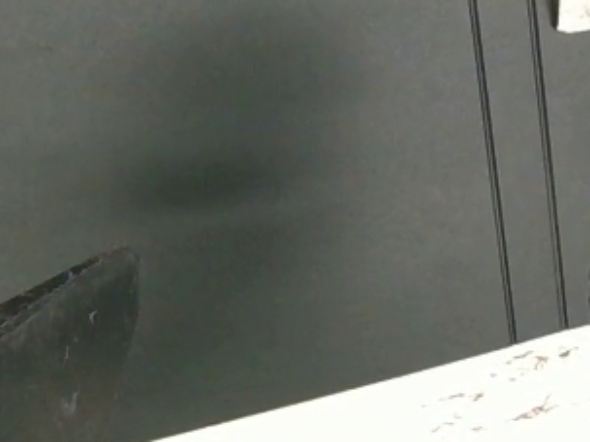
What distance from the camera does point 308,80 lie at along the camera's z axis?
229 mm

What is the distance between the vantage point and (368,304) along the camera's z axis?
9.89 inches

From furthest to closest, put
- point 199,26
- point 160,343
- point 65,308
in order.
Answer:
point 160,343
point 199,26
point 65,308

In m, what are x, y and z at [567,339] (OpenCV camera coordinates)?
(0.098, 0.043, 0.267)

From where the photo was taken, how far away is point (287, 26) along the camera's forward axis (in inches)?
8.80

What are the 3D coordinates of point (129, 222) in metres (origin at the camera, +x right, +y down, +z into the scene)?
(-0.048, 0.000, 0.234)

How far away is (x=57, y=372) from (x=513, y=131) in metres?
0.167

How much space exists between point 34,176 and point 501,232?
145mm

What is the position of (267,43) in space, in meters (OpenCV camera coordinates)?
(-0.008, -0.052, 0.224)

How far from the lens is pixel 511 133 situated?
0.240m

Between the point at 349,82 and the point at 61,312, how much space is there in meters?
0.132

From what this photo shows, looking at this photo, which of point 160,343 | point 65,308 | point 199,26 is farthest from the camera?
point 160,343

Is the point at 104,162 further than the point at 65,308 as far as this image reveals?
Yes

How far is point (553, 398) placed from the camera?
27.2 centimetres

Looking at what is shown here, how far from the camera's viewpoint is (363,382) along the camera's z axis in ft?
0.849

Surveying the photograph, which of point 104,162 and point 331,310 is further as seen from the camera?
point 331,310

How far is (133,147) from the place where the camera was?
228 mm

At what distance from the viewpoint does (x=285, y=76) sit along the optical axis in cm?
22.8

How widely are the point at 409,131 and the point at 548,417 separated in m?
0.121

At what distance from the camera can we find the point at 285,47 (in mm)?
225

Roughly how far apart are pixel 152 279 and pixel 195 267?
0.013 m

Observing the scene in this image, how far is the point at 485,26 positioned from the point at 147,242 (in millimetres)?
123
